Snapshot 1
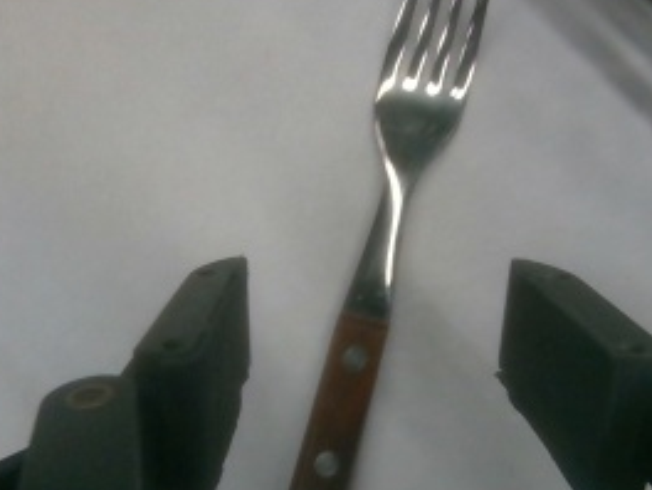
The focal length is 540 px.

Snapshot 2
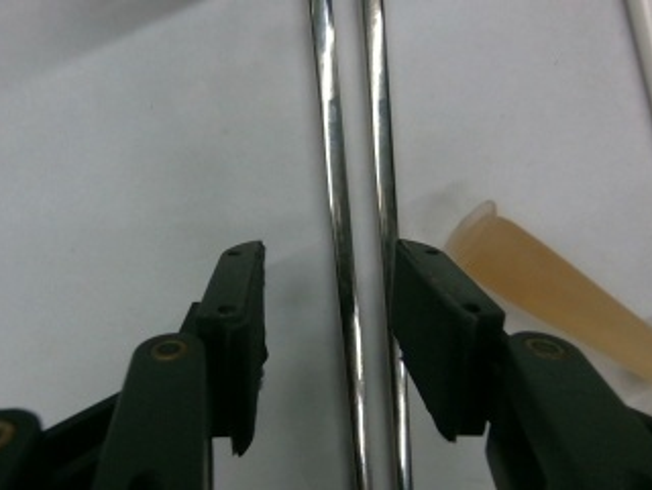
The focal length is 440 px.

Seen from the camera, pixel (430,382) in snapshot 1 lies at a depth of 0.145 m.
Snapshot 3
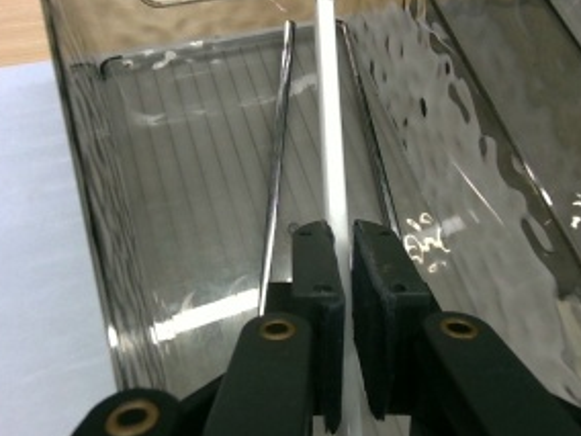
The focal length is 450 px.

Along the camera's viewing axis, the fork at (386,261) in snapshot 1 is 0.147 m out.
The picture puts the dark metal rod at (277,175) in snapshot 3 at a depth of 0.233 m.
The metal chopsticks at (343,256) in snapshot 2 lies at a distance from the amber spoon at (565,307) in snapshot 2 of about 0.063 m.
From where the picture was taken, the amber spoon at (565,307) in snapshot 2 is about 0.128 m away.
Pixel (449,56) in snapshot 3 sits 0.186 m from the camera.
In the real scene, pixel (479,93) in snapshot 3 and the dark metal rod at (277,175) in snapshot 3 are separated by 0.105 m, point to point.
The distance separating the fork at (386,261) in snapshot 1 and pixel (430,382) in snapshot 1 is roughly 0.035 m.
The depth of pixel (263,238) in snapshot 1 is 0.150 m.
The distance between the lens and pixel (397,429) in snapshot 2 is 0.131 m.
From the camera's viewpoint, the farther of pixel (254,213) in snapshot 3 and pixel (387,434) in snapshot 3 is pixel (254,213) in snapshot 3.
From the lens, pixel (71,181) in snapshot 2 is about 0.122 m away.
